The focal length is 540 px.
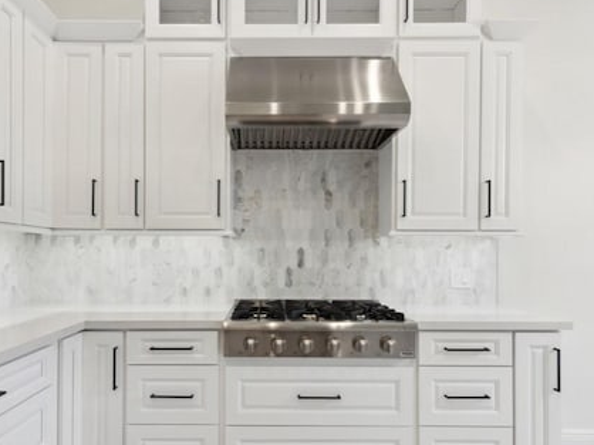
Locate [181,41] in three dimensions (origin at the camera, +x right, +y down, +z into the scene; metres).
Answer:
(-0.62, -0.96, 2.91)

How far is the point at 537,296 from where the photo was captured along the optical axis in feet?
11.0

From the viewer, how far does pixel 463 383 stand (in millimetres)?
2591

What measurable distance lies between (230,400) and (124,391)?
510 millimetres

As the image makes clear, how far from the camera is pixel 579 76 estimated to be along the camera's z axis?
3441 mm

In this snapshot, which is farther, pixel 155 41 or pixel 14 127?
pixel 155 41

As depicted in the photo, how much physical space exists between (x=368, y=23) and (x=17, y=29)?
5.77ft

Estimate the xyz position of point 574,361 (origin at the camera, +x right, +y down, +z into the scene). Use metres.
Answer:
(1.69, 0.85, 3.36)

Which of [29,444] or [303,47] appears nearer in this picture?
[29,444]

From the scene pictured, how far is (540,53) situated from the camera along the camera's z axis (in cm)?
345

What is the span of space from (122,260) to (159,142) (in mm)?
782

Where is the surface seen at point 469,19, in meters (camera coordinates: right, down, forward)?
(0.90, -1.07, 2.98)

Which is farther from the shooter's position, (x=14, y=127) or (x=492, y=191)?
(x=492, y=191)

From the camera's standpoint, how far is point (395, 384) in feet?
8.45

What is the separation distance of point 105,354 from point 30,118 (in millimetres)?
1210

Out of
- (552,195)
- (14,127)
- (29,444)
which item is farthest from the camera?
(552,195)

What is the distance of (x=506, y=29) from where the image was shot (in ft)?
9.67

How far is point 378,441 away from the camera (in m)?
2.55

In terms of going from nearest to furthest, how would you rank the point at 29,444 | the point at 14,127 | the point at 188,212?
the point at 29,444 < the point at 14,127 < the point at 188,212

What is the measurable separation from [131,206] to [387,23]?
1671mm

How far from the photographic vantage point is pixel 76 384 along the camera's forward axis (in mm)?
2401

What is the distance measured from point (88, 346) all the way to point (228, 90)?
1.41 m

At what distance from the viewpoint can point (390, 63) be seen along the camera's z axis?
9.37 feet
